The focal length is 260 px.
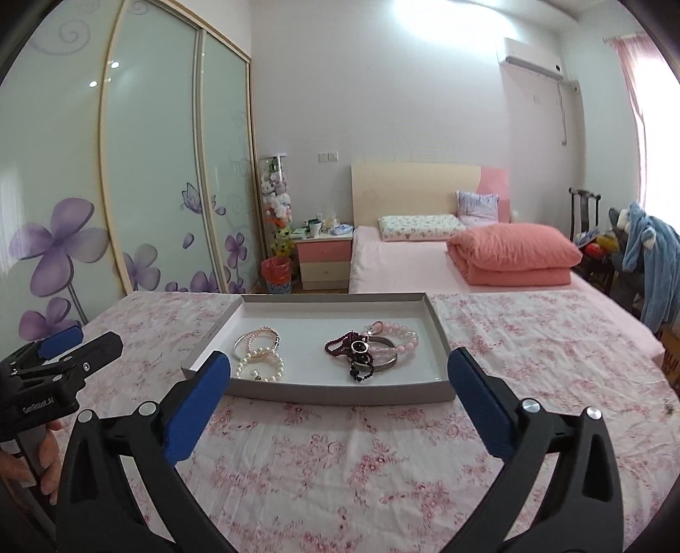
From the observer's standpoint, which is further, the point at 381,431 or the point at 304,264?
the point at 304,264

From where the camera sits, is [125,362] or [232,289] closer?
[125,362]

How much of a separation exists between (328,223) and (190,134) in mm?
1356

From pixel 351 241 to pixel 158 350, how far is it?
1799 mm

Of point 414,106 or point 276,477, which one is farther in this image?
point 414,106

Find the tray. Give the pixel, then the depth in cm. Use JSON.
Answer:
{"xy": [340, 394], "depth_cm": 24.9}

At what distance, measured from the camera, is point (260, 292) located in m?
2.299

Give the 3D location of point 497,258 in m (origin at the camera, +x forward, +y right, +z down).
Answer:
(1.066, 0.734, -0.080)

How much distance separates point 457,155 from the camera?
2046 millimetres

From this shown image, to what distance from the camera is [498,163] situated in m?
2.007

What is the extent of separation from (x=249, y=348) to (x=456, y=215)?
7.365ft

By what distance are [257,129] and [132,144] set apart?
1499 millimetres

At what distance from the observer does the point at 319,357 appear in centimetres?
34.0

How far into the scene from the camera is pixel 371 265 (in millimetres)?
1496

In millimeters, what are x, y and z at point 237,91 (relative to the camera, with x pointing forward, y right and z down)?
(1742, -889, -1605)

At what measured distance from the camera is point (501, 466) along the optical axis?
6.19 inches

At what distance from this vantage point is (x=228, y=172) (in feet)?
5.816

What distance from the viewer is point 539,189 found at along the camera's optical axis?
2.023 metres
